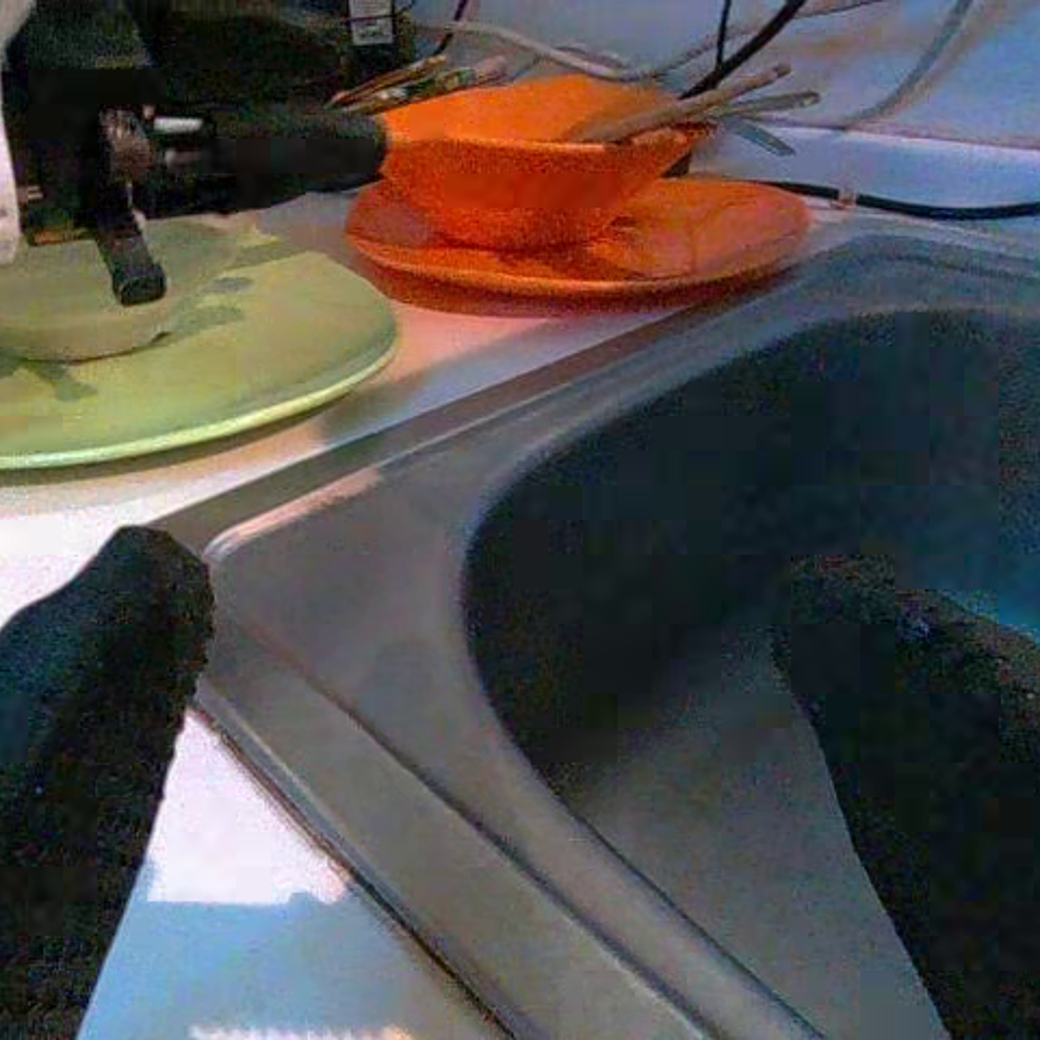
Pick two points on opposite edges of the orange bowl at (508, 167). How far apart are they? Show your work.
Real span ≈ 13.1 cm
Opposite edges: (395, 184), (695, 141)
Apparent span = sqrt((695 - 395)^2 + (184 - 141)^2) = 303 px
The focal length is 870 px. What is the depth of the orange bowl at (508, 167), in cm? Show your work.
Depth = focal length * real span / apparent span = 870 * 13.1 / 303 = 37.6 cm
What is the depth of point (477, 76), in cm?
64.4
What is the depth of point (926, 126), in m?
0.452
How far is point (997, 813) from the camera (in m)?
0.069
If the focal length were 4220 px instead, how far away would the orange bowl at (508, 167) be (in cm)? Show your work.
Depth = focal length * real span / apparent span = 4220 * 13.1 / 303 = 182.4 cm
